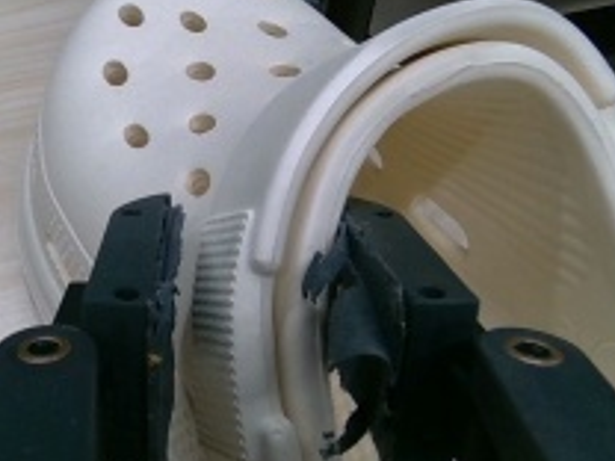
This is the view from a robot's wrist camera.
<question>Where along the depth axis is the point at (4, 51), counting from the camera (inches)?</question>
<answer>approximately 9.9 inches</answer>
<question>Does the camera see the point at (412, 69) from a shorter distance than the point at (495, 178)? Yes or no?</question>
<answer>yes</answer>
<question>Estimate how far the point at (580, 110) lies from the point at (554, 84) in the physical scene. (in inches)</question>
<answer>approximately 0.3 inches</answer>
